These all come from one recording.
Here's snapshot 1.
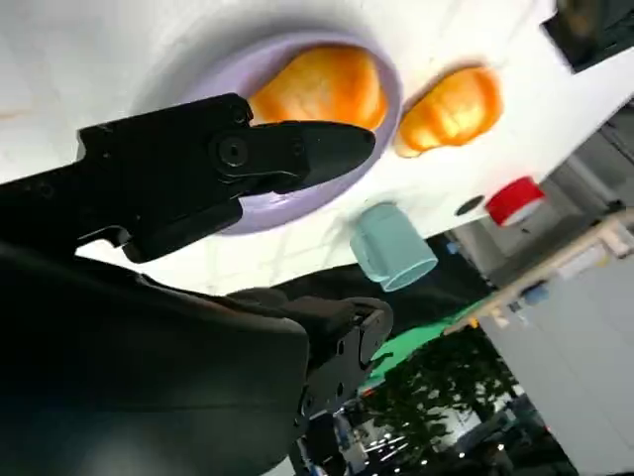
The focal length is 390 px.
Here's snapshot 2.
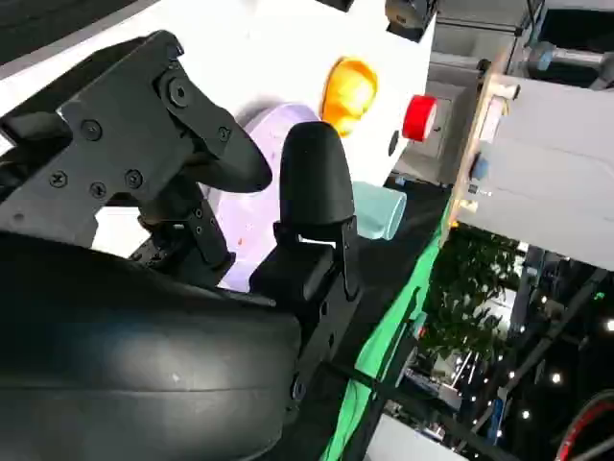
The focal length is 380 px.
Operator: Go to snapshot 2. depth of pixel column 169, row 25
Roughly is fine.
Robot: 23 centimeters
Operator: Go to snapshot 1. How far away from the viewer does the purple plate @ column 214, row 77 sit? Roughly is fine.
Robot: 21 centimeters
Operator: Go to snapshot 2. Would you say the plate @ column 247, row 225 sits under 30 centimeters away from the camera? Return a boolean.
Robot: False
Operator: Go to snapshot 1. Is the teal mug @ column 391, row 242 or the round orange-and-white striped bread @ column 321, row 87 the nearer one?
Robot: The round orange-and-white striped bread
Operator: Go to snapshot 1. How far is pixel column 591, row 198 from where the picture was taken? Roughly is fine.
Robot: 189 centimeters
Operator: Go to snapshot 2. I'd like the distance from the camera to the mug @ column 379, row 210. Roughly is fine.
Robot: 59 centimeters
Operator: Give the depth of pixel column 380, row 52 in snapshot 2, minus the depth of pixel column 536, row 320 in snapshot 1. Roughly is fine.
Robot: -144 centimeters
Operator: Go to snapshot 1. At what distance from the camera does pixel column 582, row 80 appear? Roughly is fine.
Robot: 49 centimeters
